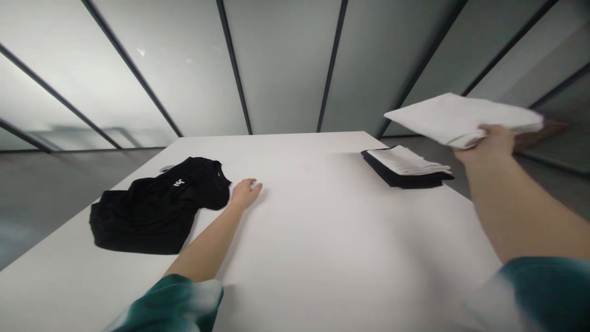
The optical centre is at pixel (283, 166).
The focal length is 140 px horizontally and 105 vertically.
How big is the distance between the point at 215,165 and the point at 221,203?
10.31 inches

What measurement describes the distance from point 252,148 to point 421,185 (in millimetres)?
732

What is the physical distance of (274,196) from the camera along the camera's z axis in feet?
1.538

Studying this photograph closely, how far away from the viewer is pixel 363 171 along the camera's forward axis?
589 millimetres

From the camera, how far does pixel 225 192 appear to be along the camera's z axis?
49.9cm

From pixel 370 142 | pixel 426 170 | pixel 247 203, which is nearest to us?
pixel 247 203

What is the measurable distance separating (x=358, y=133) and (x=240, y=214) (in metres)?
0.938

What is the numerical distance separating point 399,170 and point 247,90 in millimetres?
1855

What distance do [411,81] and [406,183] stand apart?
6.877 feet

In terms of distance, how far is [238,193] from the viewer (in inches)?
16.92

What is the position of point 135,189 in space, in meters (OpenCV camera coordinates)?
(-0.529, 0.108, 0.514)

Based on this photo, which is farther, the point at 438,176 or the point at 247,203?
the point at 438,176

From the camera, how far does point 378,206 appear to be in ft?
1.394

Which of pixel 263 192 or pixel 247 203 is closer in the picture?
pixel 247 203

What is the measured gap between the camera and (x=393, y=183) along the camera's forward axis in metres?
0.506

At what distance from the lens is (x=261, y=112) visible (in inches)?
72.46

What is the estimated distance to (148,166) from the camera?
64.4 cm

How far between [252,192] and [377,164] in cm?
51.5

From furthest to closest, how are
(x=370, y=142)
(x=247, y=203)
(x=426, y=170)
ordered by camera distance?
(x=370, y=142) → (x=426, y=170) → (x=247, y=203)

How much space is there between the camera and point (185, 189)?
1.630 ft

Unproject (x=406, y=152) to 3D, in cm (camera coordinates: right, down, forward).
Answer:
(50.7, -7.8, 58.4)

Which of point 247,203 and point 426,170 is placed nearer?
point 247,203

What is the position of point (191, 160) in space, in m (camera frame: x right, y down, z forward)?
(-0.422, -0.037, 0.666)
